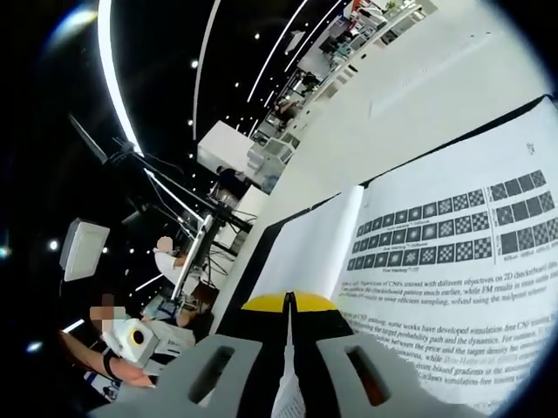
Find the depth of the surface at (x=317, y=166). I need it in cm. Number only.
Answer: 32.2
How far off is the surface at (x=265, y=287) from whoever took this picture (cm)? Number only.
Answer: 21.8
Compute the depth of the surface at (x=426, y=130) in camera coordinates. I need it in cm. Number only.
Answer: 10.8
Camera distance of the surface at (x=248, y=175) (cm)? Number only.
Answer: 418.0
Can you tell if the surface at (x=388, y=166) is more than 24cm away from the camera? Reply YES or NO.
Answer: NO
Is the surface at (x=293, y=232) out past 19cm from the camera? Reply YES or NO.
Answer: YES
